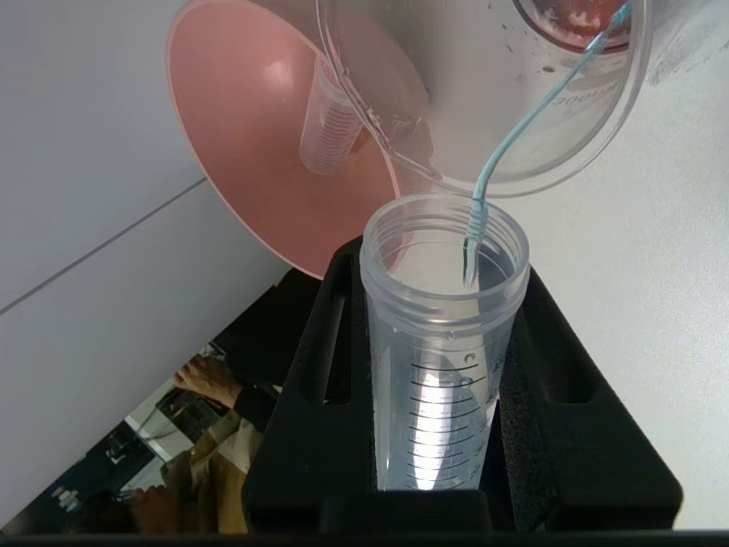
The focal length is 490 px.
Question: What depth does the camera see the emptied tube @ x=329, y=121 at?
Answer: approximately 24.1 centimeters

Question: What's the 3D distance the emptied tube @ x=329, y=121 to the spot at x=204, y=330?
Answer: approximately 52.4 centimeters

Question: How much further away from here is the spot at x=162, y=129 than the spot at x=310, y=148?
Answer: approximately 9.7 centimeters

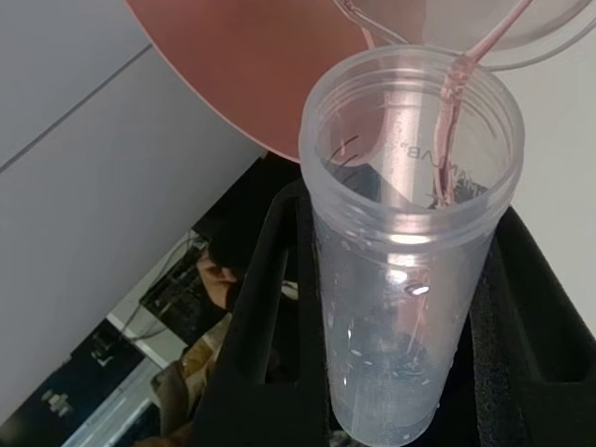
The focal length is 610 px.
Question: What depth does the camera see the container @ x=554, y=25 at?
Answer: approximately 23.0 centimeters

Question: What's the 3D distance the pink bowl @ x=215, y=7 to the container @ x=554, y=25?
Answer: approximately 15.5 centimeters

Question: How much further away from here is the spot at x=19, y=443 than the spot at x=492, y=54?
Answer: approximately 194.8 centimeters

